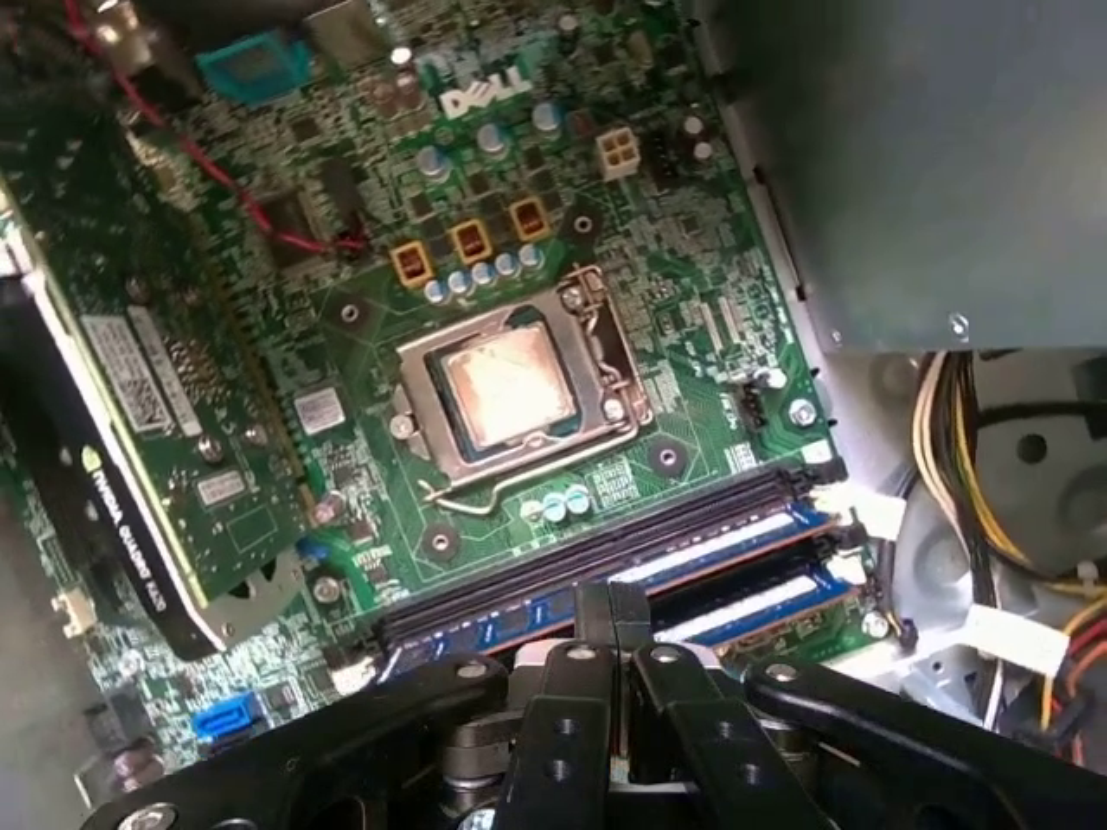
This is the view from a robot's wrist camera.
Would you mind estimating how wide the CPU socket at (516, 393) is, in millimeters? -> About 51 millimeters.
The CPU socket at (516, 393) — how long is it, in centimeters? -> About 7.3 centimeters.
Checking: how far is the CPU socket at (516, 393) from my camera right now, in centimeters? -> About 20.5 centimeters.
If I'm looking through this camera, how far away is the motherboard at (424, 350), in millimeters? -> About 204 millimeters.
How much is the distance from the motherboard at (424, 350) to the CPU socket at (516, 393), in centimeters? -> About 3.0 centimeters.
